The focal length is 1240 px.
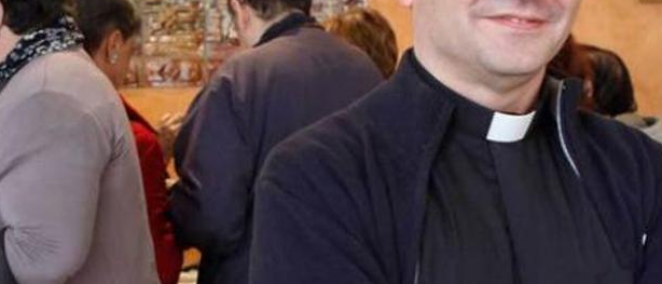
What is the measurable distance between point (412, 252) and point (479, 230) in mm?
89

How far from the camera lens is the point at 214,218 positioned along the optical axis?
294 centimetres

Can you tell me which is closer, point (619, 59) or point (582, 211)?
point (582, 211)

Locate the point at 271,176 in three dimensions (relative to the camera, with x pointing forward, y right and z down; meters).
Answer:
(1.39, -0.07, 0.04)

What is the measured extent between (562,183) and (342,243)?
306 mm

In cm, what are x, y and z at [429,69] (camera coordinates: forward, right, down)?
(146, 11, -8)

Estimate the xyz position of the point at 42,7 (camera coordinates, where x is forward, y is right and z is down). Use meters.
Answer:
(2.52, -0.59, -0.28)

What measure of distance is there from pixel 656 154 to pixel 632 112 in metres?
2.49

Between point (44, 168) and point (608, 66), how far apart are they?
2.15 metres

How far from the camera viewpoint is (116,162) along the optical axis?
2477 millimetres

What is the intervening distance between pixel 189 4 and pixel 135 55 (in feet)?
1.10

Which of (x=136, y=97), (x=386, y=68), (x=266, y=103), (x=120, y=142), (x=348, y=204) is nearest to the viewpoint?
(x=348, y=204)

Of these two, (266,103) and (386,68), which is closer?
(266,103)

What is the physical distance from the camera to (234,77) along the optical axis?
302cm

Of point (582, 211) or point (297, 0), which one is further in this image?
point (297, 0)

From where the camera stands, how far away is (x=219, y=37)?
5156 millimetres

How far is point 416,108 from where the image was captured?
4.71 feet

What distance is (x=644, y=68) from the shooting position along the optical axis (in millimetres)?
4633

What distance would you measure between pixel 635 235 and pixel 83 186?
1.16 meters

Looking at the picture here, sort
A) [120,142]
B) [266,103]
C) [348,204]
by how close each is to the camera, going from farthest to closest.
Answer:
[266,103], [120,142], [348,204]

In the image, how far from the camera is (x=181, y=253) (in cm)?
322

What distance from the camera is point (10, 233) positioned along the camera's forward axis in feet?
7.45

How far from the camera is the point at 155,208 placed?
3138 millimetres
